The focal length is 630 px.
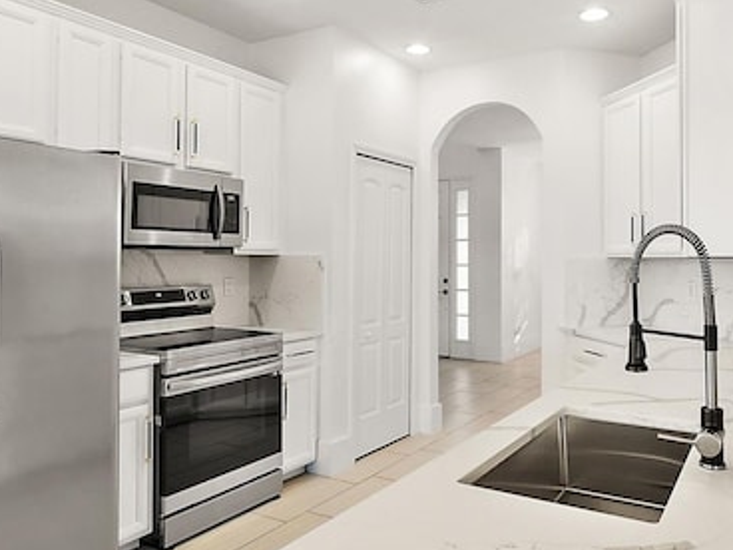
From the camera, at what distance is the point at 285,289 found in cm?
398

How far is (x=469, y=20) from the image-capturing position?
11.9 ft

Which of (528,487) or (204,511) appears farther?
(204,511)

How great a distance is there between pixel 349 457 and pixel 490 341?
430cm

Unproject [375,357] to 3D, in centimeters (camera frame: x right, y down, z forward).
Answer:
(8, 56, 430)

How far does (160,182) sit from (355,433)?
77.4 inches

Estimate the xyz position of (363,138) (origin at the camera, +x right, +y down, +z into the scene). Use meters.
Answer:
(-0.01, -0.89, 4.11)

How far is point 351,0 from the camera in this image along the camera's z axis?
343 centimetres

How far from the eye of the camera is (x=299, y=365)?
374cm

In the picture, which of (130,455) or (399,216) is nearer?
(130,455)

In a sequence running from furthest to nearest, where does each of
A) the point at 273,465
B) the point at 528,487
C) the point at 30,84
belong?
1. the point at 273,465
2. the point at 30,84
3. the point at 528,487

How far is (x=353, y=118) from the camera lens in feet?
13.2

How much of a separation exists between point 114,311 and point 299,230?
61.4 inches

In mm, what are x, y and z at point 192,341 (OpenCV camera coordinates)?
(-837, 324, 3212)

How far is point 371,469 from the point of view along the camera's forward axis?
400cm

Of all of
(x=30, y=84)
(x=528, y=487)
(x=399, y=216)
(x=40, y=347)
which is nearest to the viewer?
(x=528, y=487)

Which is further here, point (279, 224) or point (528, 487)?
point (279, 224)

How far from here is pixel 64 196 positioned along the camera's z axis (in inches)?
93.8

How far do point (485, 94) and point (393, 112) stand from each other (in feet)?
2.17

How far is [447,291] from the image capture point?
835cm

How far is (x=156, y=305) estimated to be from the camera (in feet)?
11.4

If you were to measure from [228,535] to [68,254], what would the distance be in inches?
60.9

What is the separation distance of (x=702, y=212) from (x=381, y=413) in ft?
8.44
